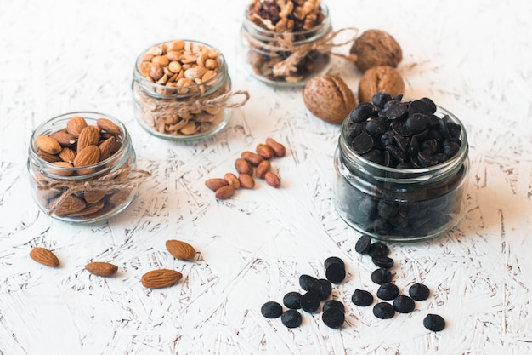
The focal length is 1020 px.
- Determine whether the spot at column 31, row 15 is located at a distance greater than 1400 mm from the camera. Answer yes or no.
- no
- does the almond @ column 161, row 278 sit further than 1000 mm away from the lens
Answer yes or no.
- no
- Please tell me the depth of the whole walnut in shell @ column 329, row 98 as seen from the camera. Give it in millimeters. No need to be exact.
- approx. 684 mm
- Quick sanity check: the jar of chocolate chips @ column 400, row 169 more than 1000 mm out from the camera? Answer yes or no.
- no
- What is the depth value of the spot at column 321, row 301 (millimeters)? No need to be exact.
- approx. 578 mm
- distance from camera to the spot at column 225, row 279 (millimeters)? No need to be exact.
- approx. 591 mm
